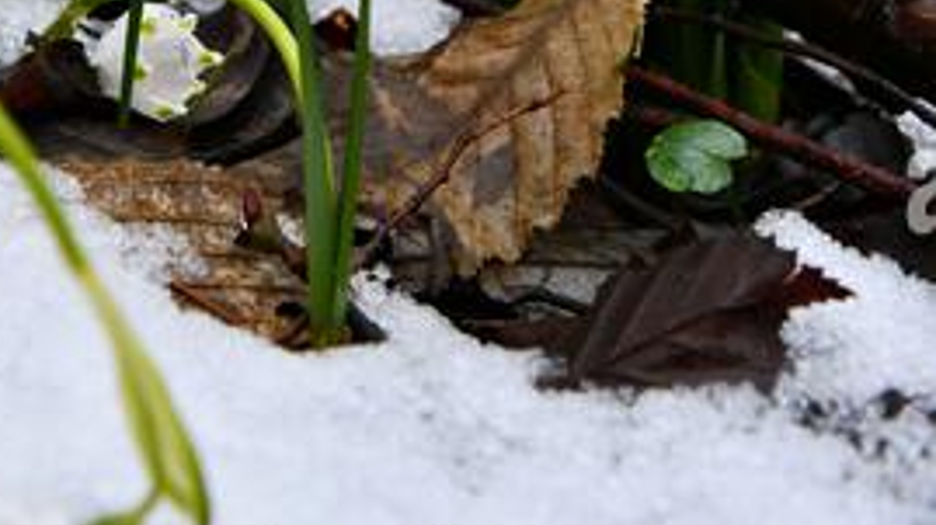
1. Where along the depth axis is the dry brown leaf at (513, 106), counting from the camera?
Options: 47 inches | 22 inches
22 inches
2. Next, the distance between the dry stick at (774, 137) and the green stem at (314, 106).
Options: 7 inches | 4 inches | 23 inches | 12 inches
4 inches
